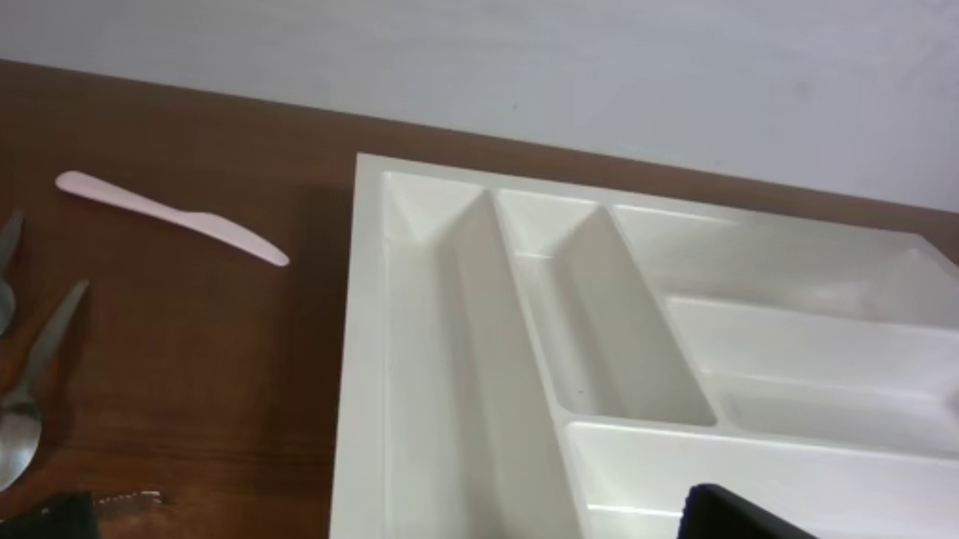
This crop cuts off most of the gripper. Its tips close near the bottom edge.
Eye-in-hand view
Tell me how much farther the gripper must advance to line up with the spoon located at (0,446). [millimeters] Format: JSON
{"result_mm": 128}
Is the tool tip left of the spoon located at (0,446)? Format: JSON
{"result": false}
